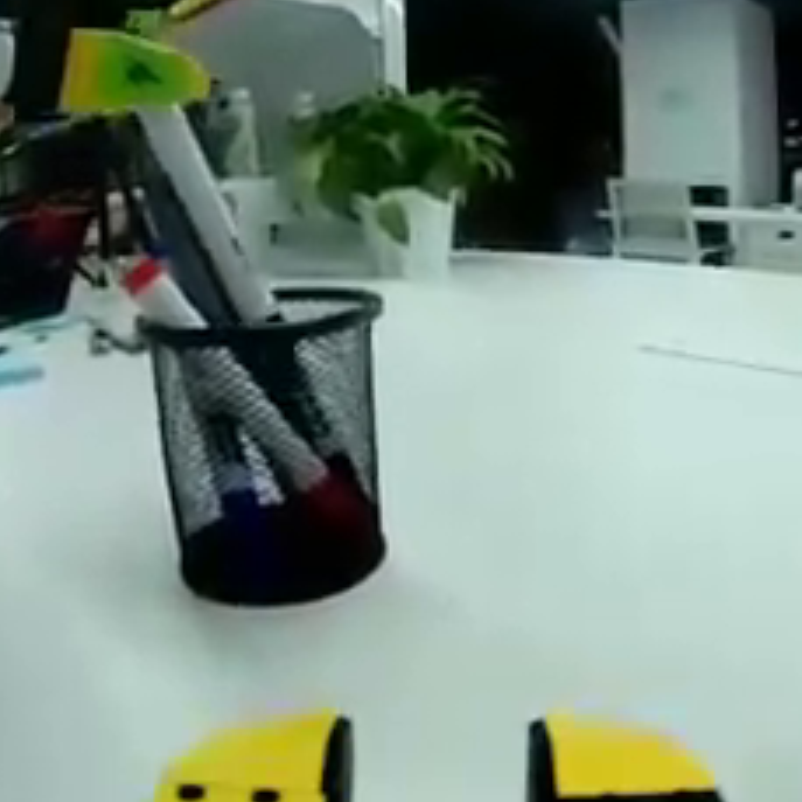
> the pen holder at column 260, row 401, width
(1) 5.2 in (2) 2.8 in
(2)
> distance the pen holder at column 260, row 401 and the potted plant at column 393, row 155
(1) 18.3 in (2) 9.6 in (3) 5.1 in (4) 34.9 in
(4)
> Determine whether the potted plant at column 393, row 155 or the pen holder at column 260, row 401 is closer to the camera.
(1) the pen holder (2) the potted plant
(1)
